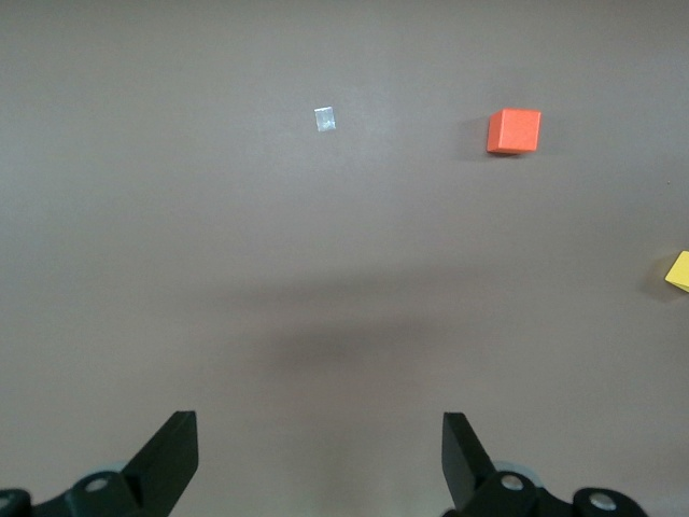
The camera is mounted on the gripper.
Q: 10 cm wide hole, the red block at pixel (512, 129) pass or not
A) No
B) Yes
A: B
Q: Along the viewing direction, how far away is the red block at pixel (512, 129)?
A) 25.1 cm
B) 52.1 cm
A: B
